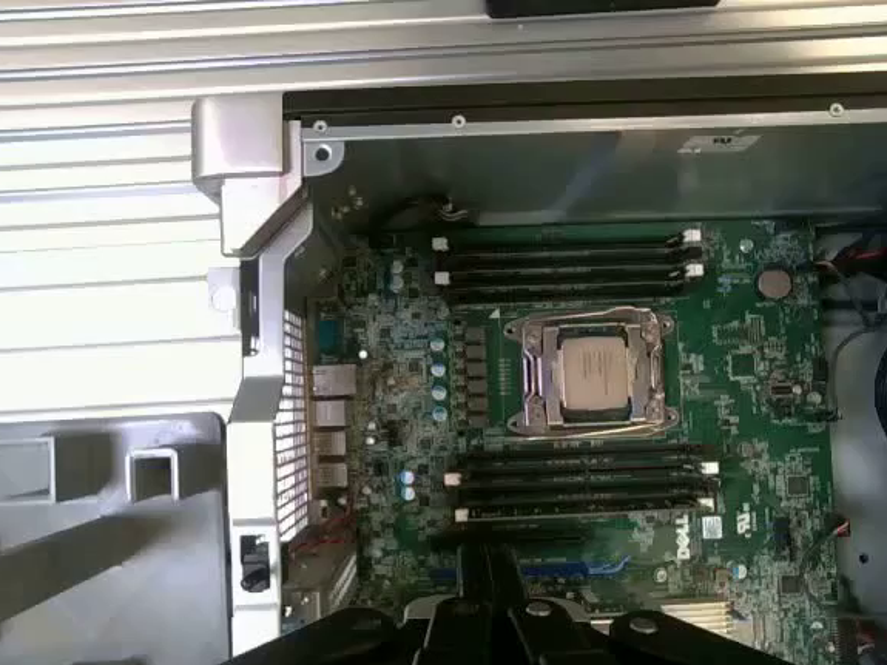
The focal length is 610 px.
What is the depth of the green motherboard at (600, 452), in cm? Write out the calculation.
Physical size ≈ 28.8 cm
Opposite edges: (342, 459), (828, 447)
Apparent size = √((828 - 342)² + (459 - 447)²) = 486 px
Depth = focal length · physical size / apparent size = 610 · 28.8 / 486 = 36.1 cm
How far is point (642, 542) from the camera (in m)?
0.358
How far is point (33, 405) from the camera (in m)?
0.385
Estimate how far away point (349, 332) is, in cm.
36.5
